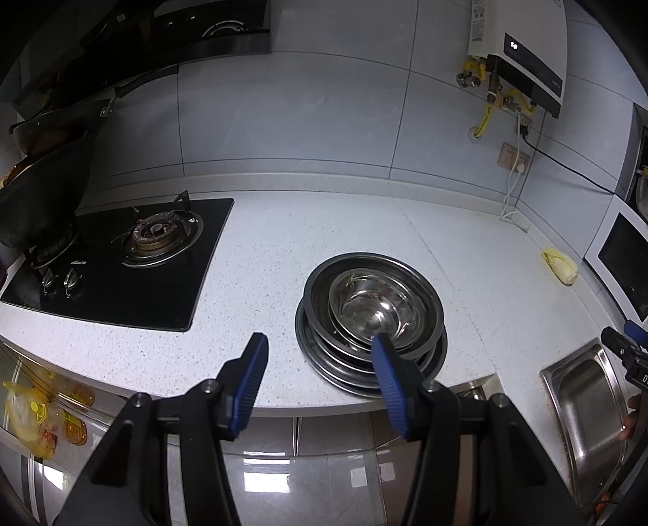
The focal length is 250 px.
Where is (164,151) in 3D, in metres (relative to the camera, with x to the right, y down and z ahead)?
(-0.478, -0.355, 0.561)

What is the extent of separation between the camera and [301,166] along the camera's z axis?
2.175ft

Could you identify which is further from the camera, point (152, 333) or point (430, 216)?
point (430, 216)

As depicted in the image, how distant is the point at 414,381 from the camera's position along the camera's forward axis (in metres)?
0.07

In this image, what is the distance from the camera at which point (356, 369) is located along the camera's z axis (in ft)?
0.91

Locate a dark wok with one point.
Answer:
[36, 202]

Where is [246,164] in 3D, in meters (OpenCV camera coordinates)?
(-0.220, -0.303, 0.638)

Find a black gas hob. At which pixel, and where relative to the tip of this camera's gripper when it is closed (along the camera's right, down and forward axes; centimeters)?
(121, 259), offset (-42.6, -5.8, 25.8)

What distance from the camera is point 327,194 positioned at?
695 mm

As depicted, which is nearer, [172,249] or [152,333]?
[152,333]

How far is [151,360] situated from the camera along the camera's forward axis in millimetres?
256

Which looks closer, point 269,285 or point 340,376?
point 340,376

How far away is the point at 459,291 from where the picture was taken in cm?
42.9

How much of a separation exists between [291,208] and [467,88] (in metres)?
0.67

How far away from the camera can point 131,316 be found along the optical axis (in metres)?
0.30

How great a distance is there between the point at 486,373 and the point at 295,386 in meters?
0.28

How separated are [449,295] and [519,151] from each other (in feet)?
2.42

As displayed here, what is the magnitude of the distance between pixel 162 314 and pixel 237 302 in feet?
0.41

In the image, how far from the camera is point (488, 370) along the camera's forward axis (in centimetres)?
29.4
